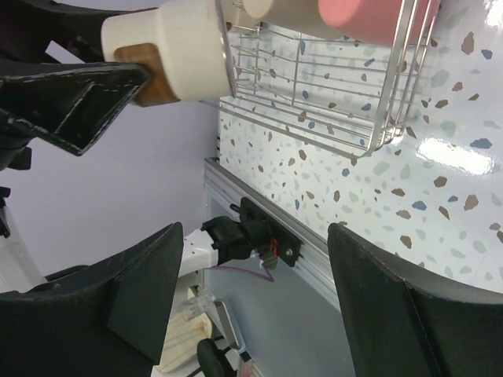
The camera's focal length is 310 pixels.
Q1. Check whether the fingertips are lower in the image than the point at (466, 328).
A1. No.

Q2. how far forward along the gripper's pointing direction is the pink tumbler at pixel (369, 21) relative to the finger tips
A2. Approximately 21.6cm.

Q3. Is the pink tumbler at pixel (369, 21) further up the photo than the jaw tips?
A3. Yes.

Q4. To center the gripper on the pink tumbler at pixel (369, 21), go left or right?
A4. Right.

